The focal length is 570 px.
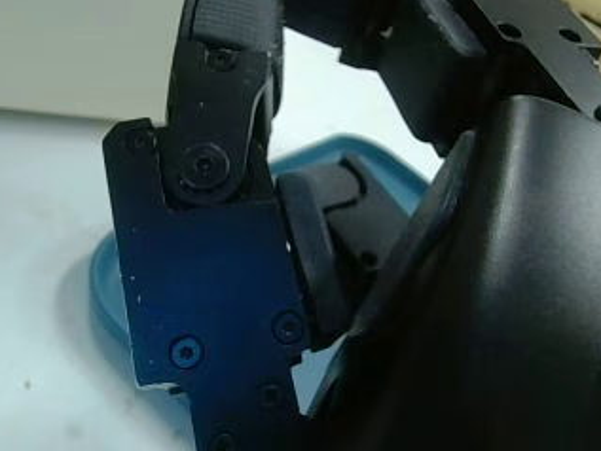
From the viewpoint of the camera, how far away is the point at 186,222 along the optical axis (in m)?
0.075

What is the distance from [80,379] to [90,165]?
0.359 ft

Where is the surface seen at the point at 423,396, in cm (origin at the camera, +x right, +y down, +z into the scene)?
(1.2, 1.7, 5.5)

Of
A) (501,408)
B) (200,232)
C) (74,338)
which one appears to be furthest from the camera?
(74,338)

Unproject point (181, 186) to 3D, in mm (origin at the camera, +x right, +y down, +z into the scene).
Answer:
(-16, -5, 76)

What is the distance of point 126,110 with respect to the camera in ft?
0.949

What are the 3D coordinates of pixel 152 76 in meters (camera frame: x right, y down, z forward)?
(-0.071, -0.072, 0.282)

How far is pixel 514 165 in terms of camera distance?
6.7 centimetres

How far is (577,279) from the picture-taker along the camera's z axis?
60 mm

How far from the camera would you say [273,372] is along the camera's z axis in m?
0.073

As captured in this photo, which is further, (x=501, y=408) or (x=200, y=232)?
(x=200, y=232)

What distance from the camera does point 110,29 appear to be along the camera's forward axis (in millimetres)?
256

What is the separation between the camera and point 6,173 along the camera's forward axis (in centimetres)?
24.3

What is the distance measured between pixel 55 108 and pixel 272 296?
0.234 metres

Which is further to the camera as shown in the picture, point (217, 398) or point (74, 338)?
point (74, 338)

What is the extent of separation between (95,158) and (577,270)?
0.249 meters

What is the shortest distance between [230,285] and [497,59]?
0.187ft

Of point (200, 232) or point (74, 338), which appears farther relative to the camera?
point (74, 338)

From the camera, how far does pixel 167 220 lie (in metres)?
0.075

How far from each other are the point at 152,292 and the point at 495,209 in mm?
43

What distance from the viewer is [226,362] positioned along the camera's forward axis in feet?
0.238

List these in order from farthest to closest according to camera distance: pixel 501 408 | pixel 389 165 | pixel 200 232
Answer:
pixel 389 165 > pixel 200 232 > pixel 501 408

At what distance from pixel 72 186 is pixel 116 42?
2.66 inches
